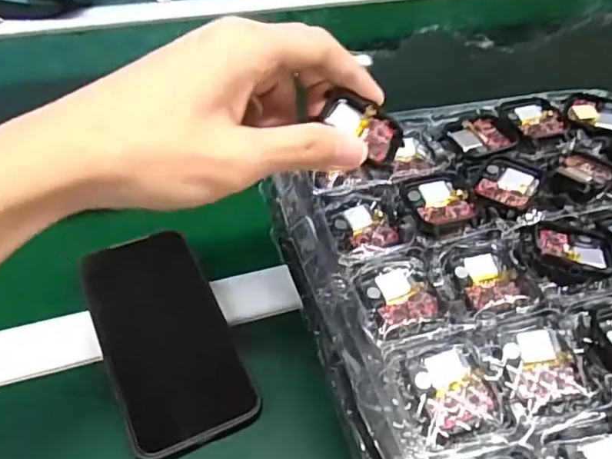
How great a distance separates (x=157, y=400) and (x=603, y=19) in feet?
3.350

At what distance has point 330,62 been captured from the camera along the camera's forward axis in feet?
0.922

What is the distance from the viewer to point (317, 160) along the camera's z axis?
26.7 cm

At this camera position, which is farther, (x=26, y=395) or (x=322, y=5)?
(x=322, y=5)

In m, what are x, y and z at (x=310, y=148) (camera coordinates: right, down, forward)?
(0.002, -0.037, 0.262)

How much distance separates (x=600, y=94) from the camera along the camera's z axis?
1.383ft

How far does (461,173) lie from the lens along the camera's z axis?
35.7 centimetres

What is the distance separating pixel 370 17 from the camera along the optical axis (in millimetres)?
861

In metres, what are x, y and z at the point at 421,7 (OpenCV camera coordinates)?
(0.175, -0.336, 0.867)

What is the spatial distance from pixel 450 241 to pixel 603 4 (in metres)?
0.873

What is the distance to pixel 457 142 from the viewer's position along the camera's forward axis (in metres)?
0.372

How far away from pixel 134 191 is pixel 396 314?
14.5 centimetres

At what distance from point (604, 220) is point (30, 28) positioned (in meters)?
0.638

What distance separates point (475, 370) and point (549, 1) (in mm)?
845

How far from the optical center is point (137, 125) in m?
0.224

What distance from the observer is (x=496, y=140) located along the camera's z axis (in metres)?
0.372

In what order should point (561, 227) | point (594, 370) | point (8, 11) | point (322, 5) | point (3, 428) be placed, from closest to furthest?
point (594, 370)
point (561, 227)
point (3, 428)
point (8, 11)
point (322, 5)

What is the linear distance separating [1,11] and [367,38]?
0.495 meters

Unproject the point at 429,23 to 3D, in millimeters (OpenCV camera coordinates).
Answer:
(194, -322, 897)

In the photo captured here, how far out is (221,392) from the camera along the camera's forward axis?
358 millimetres

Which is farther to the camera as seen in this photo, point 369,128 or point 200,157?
point 369,128

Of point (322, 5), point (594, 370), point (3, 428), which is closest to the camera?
point (594, 370)

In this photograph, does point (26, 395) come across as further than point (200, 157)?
Yes
